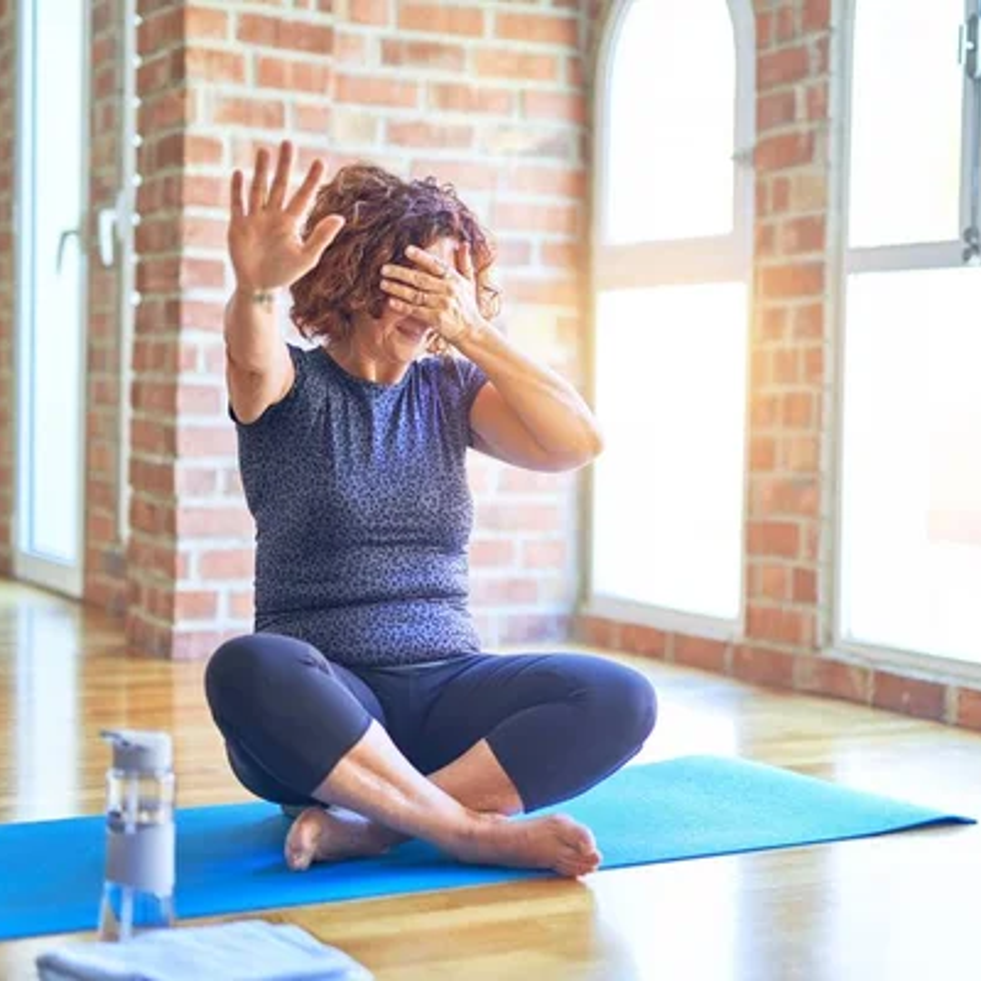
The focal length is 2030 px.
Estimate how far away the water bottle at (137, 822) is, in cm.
198.5
